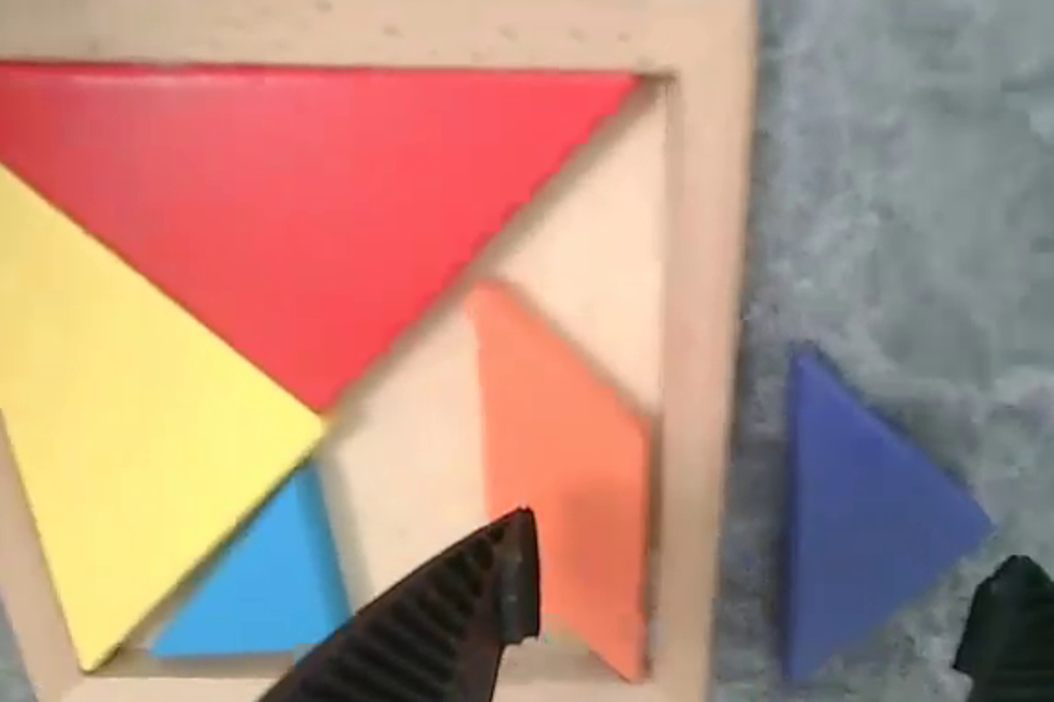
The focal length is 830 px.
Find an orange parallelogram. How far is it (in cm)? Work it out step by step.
Location: (561, 498)
Opposite edges: (486, 488), (649, 472)
Size in the image = √((649 - 486)² + (488 - 472)²) = 164 px
Real size ≈ 2.9 cm
Distance from the camera = focal length · real size / size in the image = 830 · 2.9 / 164 = 14.7 cm
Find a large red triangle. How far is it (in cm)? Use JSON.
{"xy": [313, 204], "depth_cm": 12.4}
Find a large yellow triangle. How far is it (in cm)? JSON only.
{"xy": [131, 408], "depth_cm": 13.7}
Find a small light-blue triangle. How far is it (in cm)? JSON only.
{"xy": [267, 583], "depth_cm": 15.3}
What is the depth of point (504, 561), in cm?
11.5
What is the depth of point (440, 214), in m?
0.124
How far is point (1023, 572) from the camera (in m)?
0.113
